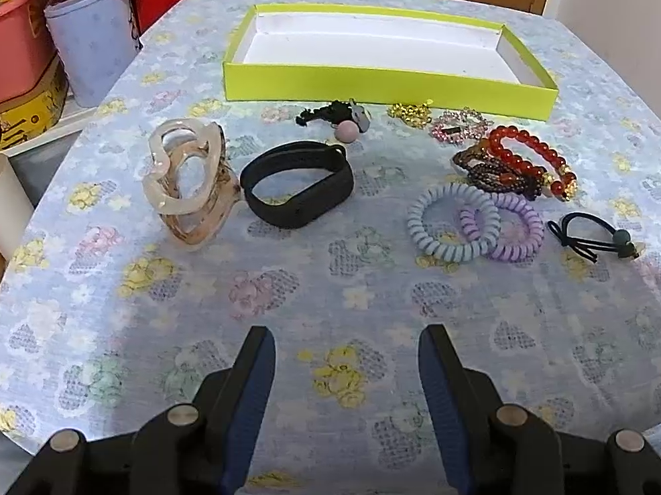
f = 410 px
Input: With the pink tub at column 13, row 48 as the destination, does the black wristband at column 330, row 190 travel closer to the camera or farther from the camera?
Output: farther
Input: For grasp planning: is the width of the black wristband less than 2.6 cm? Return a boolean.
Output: False
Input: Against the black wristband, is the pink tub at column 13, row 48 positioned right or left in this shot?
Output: left
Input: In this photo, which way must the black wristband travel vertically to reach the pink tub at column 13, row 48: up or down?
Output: up
